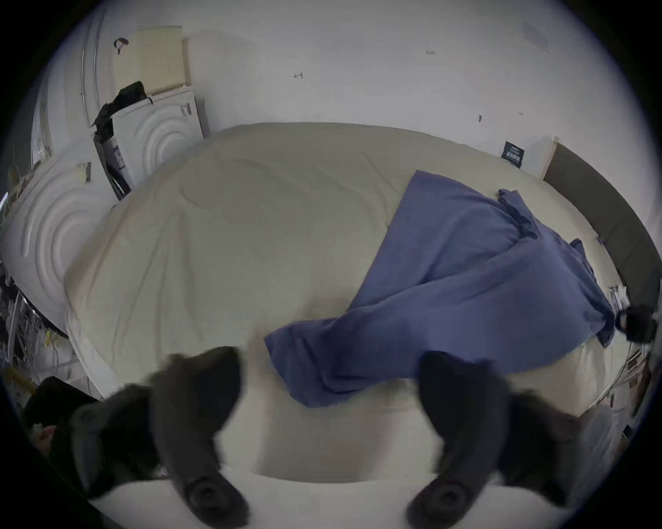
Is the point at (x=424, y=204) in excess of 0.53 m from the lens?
No
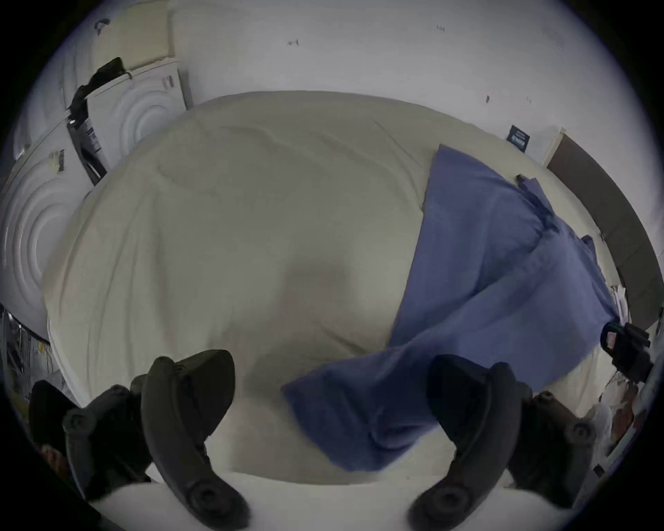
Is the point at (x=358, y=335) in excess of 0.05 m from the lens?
Yes
